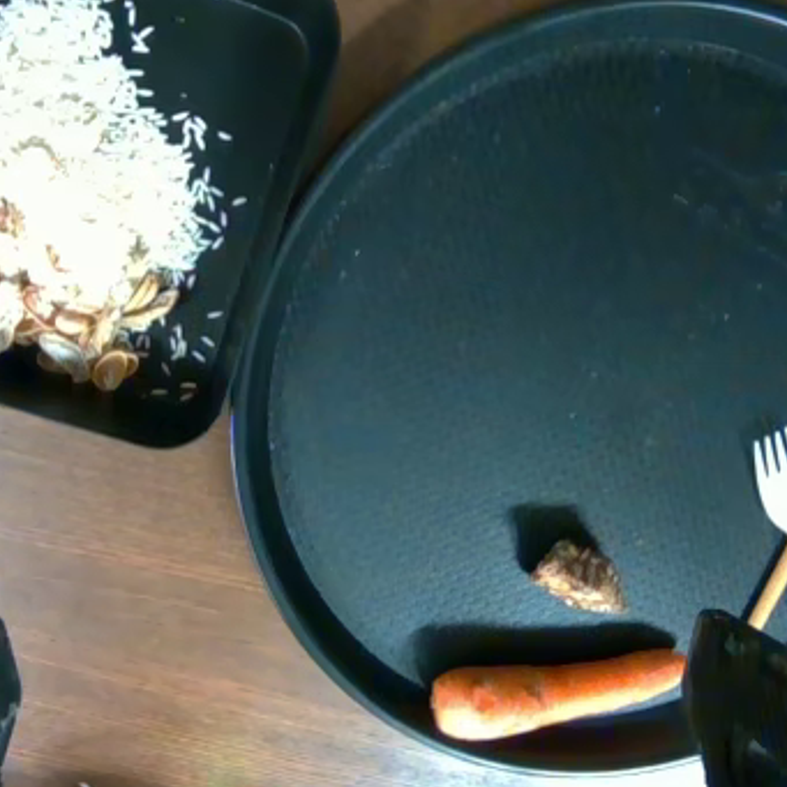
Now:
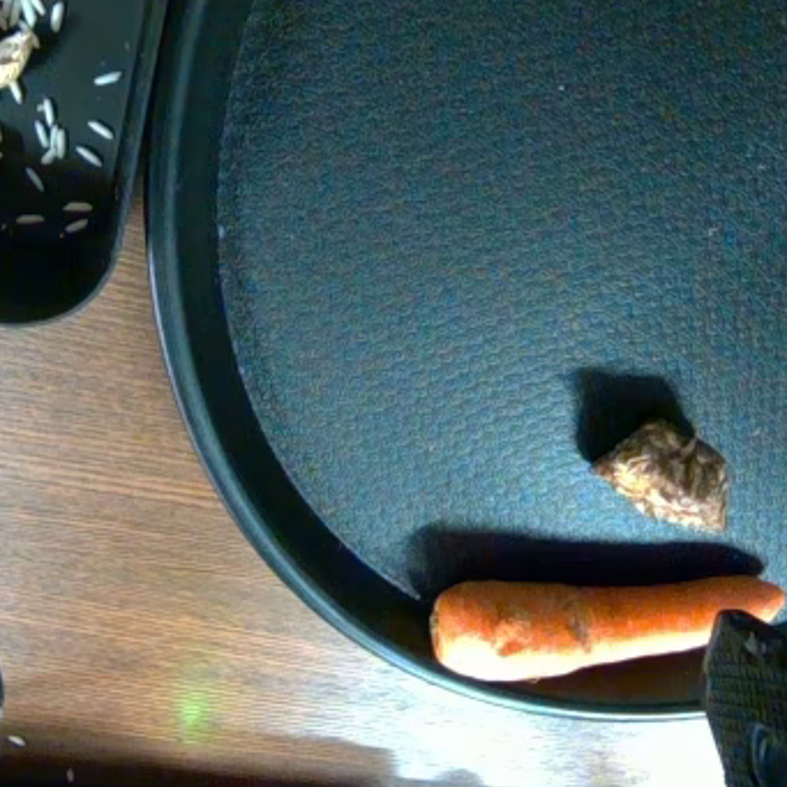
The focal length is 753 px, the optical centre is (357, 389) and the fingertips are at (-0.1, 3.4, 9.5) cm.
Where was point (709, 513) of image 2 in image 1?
[608, 598]
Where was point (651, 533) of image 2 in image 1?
[581, 621]
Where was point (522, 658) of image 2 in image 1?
[496, 717]
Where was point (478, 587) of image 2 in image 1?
[462, 670]
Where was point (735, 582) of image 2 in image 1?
[645, 657]
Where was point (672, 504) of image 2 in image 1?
[581, 594]
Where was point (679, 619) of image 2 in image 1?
[611, 680]
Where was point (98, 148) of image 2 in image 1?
[205, 352]
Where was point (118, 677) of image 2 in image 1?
[171, 731]
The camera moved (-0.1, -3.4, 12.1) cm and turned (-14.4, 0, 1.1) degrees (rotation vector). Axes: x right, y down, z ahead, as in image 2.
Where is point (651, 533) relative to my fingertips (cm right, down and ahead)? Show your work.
Same point in image 1: (581, 621)
Lens distortion: small
Without the rotation = (581, 621) rotated by (14.4, 0, -1.1) degrees = (574, 421)
Shift in y = 421 − 533 = -112 px
Pixels from centre = 421 − 389 = 32 px
Depth = (focal length × move down − pixels from centre × move ahead) / shift = (753 × (-3.4) − 32 × 12.1) / (-112) = (-2560.2 − 387.2) / (-112) = -2947.4 / (-112) = 26.3 cm
Right of the camera = (x − centre x) × depth / focal length = (651 − 357) × 26.3 / 753 = 10.3 cm
Down from the camera = (y − centre y) × depth / focal length = (533 − 389) × 26.3 / 753 = 5.0 cm
Offset = (right, down, depth) − fingertips = (10.3, 5.0, 26.3) − (-0.1, 3.4, 9.5) = (10.4, 1.6, 16.8) cm
Between the fingers? no
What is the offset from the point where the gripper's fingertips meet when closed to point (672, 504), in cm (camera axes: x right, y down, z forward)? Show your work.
Same point in image 1: (581, 594)
Lens distortion: small
Without the rotation = (581, 594) rotated by (14.4, 0, -1.1) degrees = (575, 396)
Shift in y = 396 − 504 = -108 px
Pixels from centre = 396 − 389 = 7 px
Depth = (focal length × move down − pixels from centre × move ahead) / shift = (753 × (-3.4) − 7 × 12.1) / (-108) = (-2560.2 − 84.7) / (-108) = -2644.9 / (-108) = 24.5 cm
Right of the camera = (x − centre x) × depth / focal length = (672 − 357) × 24.5 / 753 = 10.2 cm
Down from the camera = (y − centre y) × depth / focal length = (504 − 389) × 24.5 / 753 = 3.7 cm
Offset = (right, down, depth) − fingertips = (10.2, 3.7, 24.5) − (-0.1, 3.4, 9.5) = (10.3, 0.3, 15.0) cm
Between the fingers? no
